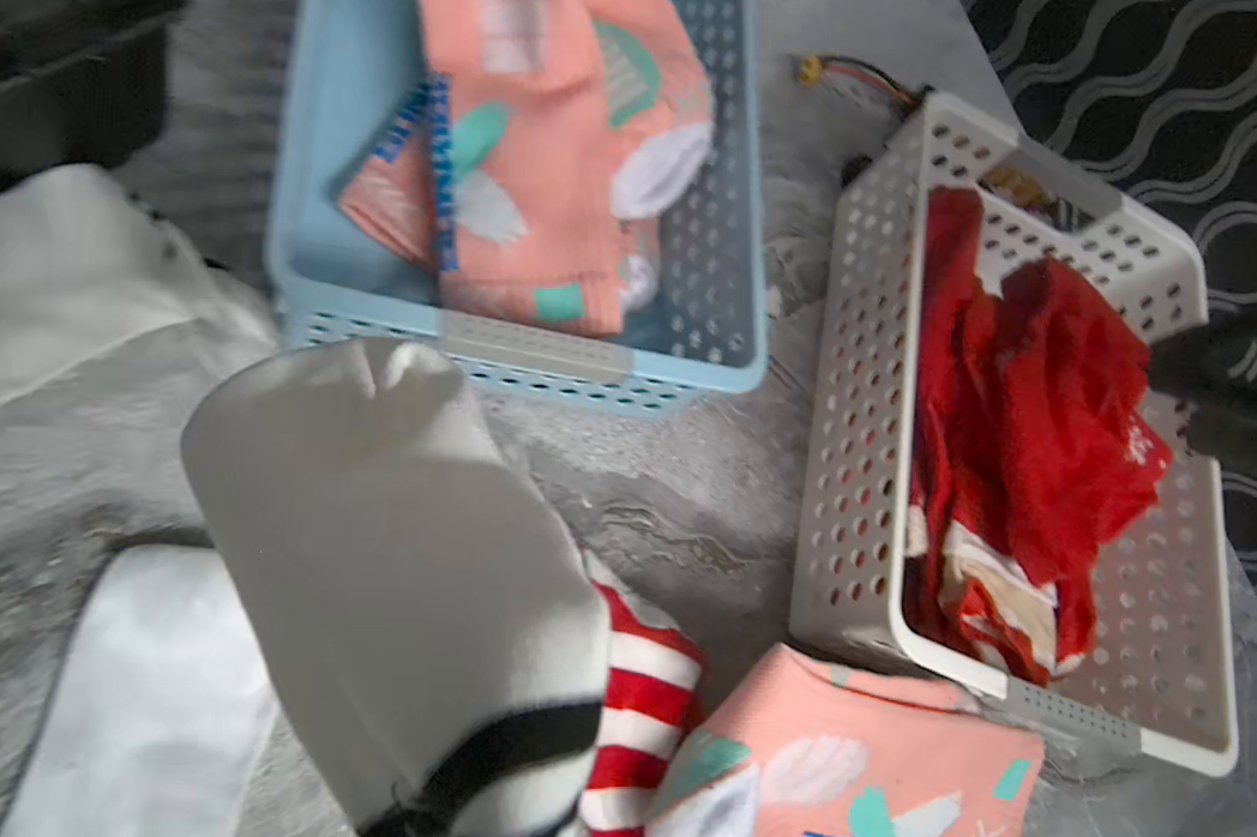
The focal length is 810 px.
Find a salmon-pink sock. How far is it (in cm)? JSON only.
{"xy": [523, 227], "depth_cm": 35.8}
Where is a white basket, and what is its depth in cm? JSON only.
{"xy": [1147, 692], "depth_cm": 42.2}
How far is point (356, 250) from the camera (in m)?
0.382
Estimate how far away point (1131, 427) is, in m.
0.403
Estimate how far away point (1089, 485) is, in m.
0.385
